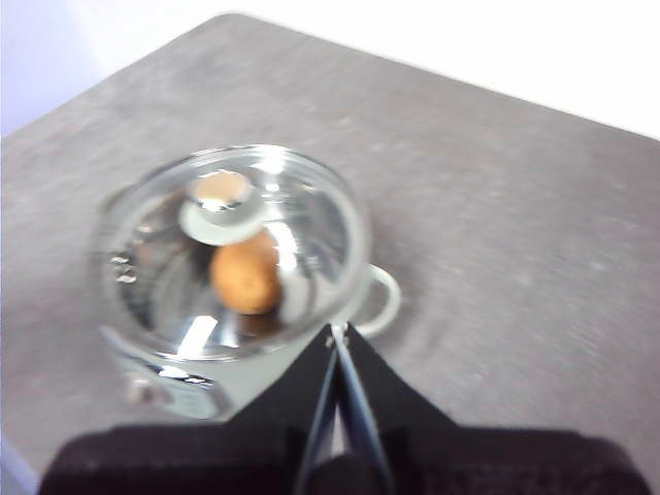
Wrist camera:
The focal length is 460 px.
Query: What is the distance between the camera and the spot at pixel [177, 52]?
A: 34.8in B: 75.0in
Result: A
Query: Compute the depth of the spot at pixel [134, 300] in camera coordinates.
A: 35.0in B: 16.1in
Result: B
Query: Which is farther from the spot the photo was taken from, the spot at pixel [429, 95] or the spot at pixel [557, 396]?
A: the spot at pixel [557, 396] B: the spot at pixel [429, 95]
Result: B
